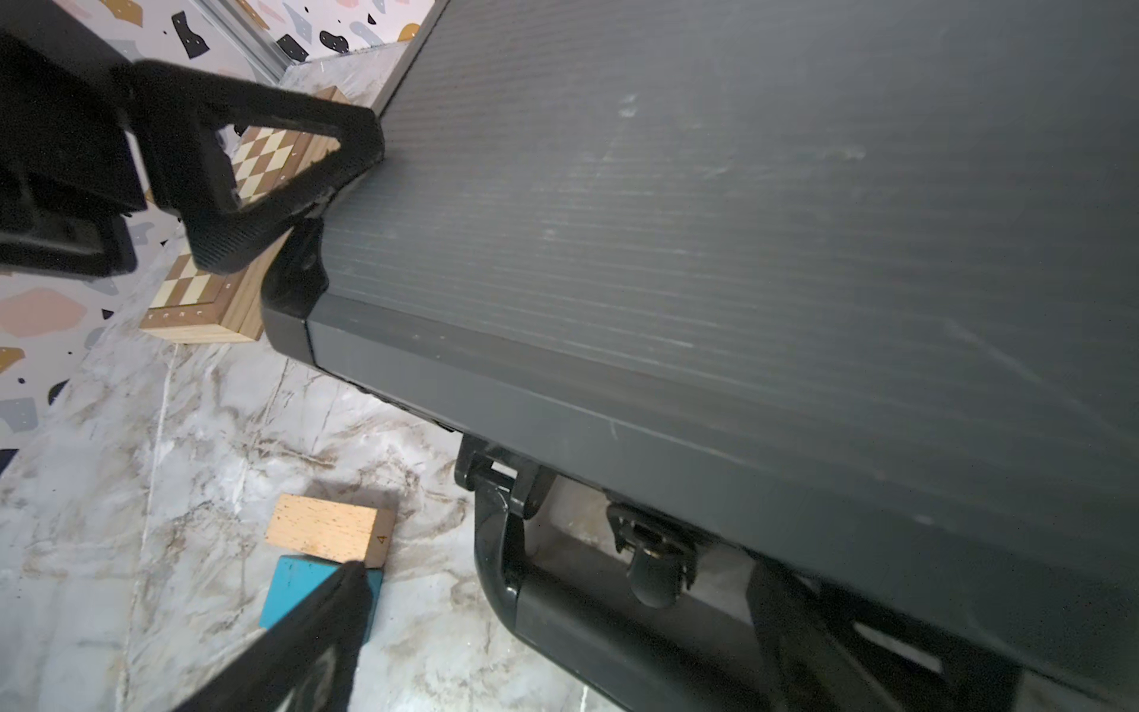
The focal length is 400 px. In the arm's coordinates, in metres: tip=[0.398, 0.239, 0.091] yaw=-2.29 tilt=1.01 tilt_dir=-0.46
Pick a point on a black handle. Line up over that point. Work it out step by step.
Black handle: at (587, 615)
Spot straight below the gripper: (620, 583)
Gap right in the picture ≈ -0.014 m
Gap up in the picture ≈ -0.010 m
Picture right, in the arm's axes = (cos(yaw), sin(yaw)) = (cos(-2.29), sin(-2.29)) = (-0.659, -0.752)
Picture up, in the arm's axes = (-sin(yaw), cos(yaw)) = (0.752, -0.659)
Move = gap right × picture right + gap up × picture up = -0.014 × (-0.659, -0.752) + (-0.010) × (0.752, -0.659) = (0.002, 0.017) m
New position = tip + move = (0.398, 0.239) + (0.002, 0.017) = (0.400, 0.256) m
Length of the move = √(0.002² + 0.017²) = 0.017 m
Lined up before the move (within 0.02 m)? 0.017 < 0.02, so yes
